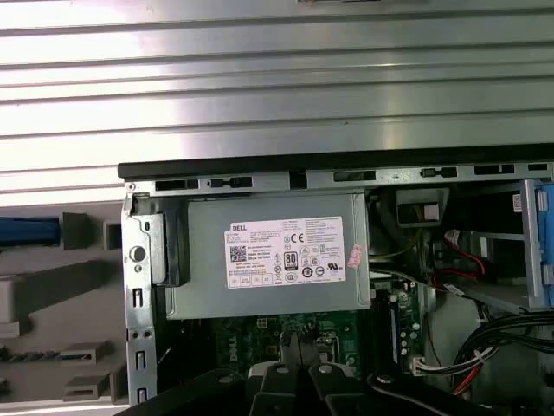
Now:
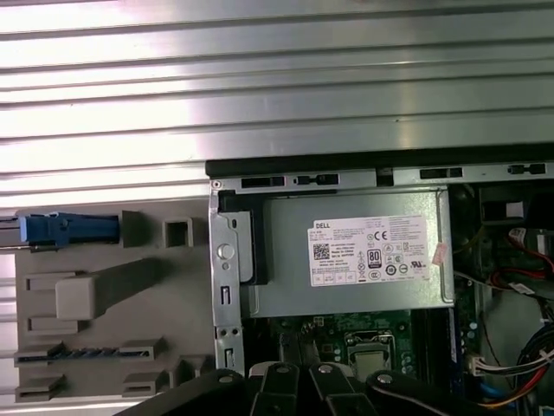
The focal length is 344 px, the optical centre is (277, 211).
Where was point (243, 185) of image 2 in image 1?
[157, 188]
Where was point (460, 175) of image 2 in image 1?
[373, 178]
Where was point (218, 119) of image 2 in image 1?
[168, 121]
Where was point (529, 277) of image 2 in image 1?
[465, 279]
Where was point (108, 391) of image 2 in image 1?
[52, 395]
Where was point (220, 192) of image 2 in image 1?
[134, 195]
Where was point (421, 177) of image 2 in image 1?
[335, 180]
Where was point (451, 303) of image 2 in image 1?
[367, 305]
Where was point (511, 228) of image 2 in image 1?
[446, 230]
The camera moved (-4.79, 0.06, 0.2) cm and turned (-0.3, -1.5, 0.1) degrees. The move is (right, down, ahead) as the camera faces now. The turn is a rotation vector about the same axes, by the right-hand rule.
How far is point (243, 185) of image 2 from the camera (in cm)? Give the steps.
In image 1: (157, 188)
Lens distortion: small
Without the rotation = (157, 188) rotated by (0.3, 1.5, -0.1) degrees = (167, 187)
Disparity in x = 167 − 243 = -76 px
Pixels from centre = 167 − 277 = -110 px
Depth = (focal length × move right − pixels from centre × move ahead) / disparity = (344 × (-4.79) − (-110) × 0.2) / (-76) = (-1647.76 − (-22)) / (-76) = -1625.76 / (-76) = 21.4 cm
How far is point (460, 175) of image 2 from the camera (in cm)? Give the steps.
In image 1: (373, 178)
Lens distortion: small
Without the rotation = (373, 178) rotated by (0.3, 1.5, -0.1) degrees = (383, 176)
Disparity in x = 383 − 460 = -77 px
Pixels from centre = 383 − 277 = 106 px
Depth = (focal length × move right − pixels from centre × move ahead) / disparity = (344 × (-4.79) − 106 × 0.2) / (-77) = (-1647.76 − 21.2) / (-77) = -1668.96 / (-77) = 21.7 cm
